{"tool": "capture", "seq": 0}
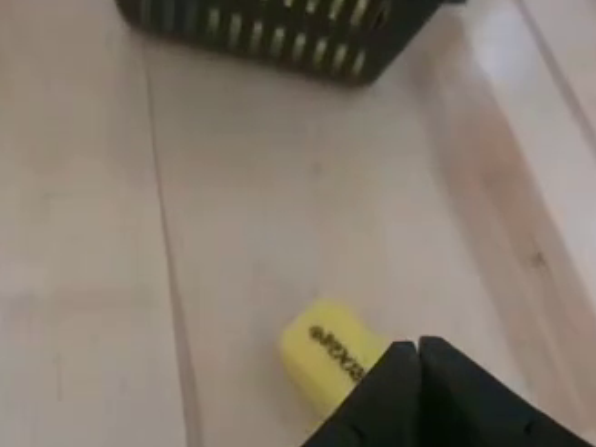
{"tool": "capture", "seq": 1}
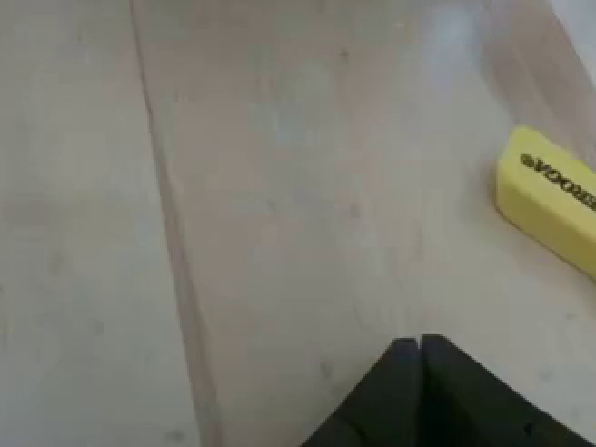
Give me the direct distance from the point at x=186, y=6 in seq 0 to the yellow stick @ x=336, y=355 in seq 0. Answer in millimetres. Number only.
118
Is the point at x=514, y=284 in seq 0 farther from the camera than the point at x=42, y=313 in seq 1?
yes
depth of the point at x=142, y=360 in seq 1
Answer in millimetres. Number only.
105
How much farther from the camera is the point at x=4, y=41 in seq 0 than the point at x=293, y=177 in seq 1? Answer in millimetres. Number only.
55
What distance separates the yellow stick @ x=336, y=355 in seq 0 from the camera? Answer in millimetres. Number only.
143
